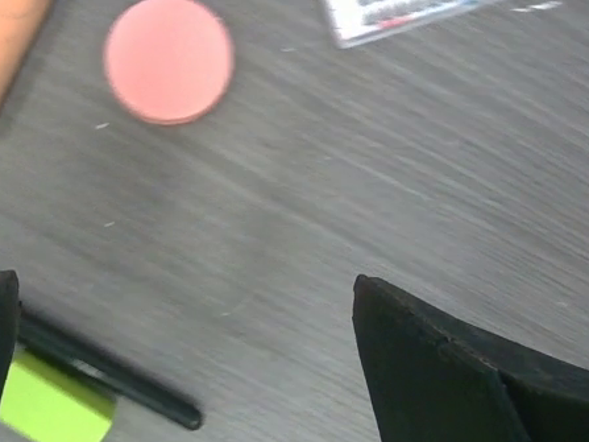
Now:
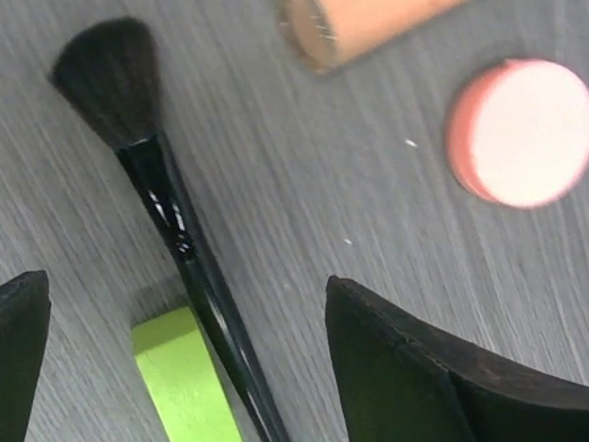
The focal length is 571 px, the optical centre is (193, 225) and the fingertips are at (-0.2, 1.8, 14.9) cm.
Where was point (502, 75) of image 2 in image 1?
[109, 38]
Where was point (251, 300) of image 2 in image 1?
[63, 311]
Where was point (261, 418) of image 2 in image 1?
[132, 390]
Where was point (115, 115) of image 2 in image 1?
out of view
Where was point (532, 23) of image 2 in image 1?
out of view
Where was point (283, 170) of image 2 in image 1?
[21, 211]
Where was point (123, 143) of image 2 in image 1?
out of view
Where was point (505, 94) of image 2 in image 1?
[119, 49]
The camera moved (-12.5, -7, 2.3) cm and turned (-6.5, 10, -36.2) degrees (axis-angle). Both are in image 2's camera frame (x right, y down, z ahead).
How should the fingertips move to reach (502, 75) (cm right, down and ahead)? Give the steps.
Same point in image 1: (109, 38)
Lens distortion: small
Without the rotation = (109, 38) rotated by (6.5, -10, 36.2) degrees = (163, -84)
Parallax in x = 163 - 502 = -339 px
Pixels from centre = 163 - 193 = -30 px
Depth = (focal length × move right - pixels from centre × move ahead) / parallax = (571 × (-12.5) - (-30) × 2.3) / (-339) = (-7137.5 - (-69)) / (-339) = -7068.5 / (-339) = 20.9 cm
Right of the camera = (x - centre x) × depth / focal length = (502 - 193) × 20.9 / 571 = 11.3 cm
Down from the camera = (y - centre y) × depth / focal length = (75 - 225) × 20.9 / 571 = -5.5 cm
Offset = (right, down, depth) - fingertips = (11.3, -5.5, 20.9) - (-0.2, 1.8, 14.9) = (11.5, -7.3, 6.0) cm
Between the fingers? no
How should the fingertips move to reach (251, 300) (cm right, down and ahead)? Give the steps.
Same point in image 1: (63, 311)
Lens distortion: small
Without the rotation = (63, 311) rotated by (6.5, -10, 36.2) degrees = (-48, 123)
Parallax in x = -48 - 251 = -299 px
Pixels from centre = -48 - 193 = -241 px
Depth = (focal length × move right - pixels from centre × move ahead) / parallax = (571 × (-12.5) - (-241) × 2.3) / (-299) = (-7137.5 - (-554.3)) / (-299) = -6583.2 / (-299) = 22.0 cm
Right of the camera = (x - centre x) × depth / focal length = (251 - 193) × 22.0 / 571 = 2.2 cm
Down from the camera = (y - centre y) × depth / focal length = (300 - 225) × 22.0 / 571 = 2.9 cm
Offset = (right, down, depth) - fingertips = (2.2, 2.9, 22.0) - (-0.2, 1.8, 14.9) = (2.4, 1.1, 7.1) cm
Between the fingers? no
